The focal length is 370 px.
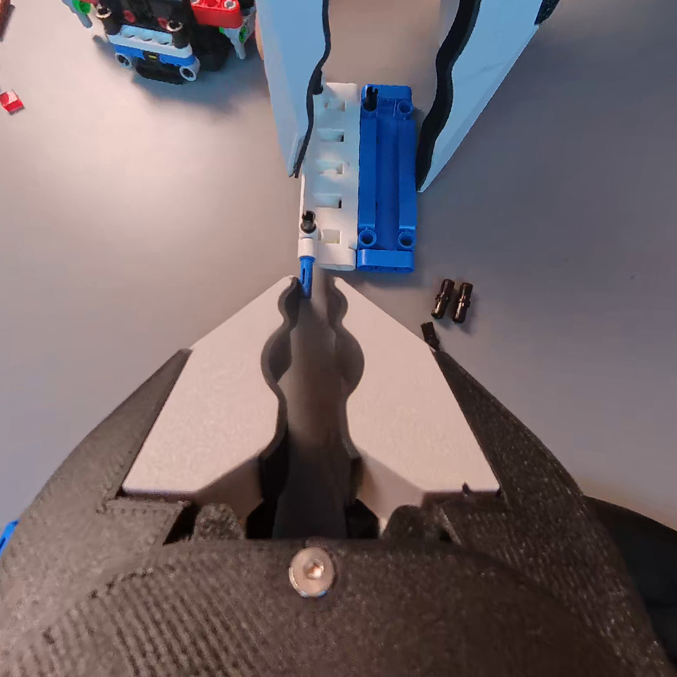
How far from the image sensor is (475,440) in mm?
76

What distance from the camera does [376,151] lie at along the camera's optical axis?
0.161 meters

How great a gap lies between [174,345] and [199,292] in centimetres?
2.4

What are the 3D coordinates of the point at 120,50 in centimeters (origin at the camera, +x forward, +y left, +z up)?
(15.8, 10.2, 13.3)

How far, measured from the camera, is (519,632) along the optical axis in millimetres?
49

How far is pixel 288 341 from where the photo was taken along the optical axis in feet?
0.348

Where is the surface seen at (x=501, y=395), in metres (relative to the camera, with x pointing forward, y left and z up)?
(0.152, -0.062, -0.021)

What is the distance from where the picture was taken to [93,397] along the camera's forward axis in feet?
0.463

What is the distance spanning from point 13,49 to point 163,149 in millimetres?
101

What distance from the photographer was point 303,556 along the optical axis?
0.054 m

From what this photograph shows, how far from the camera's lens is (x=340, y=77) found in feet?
0.580

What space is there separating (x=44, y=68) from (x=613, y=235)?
0.916ft

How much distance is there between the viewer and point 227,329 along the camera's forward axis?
0.333ft

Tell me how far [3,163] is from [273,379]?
0.578 feet

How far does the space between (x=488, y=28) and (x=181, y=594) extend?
158mm

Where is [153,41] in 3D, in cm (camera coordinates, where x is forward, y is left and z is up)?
(15.2, 8.2, 13.1)

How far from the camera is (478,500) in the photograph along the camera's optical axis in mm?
67

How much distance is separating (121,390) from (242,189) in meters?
0.099
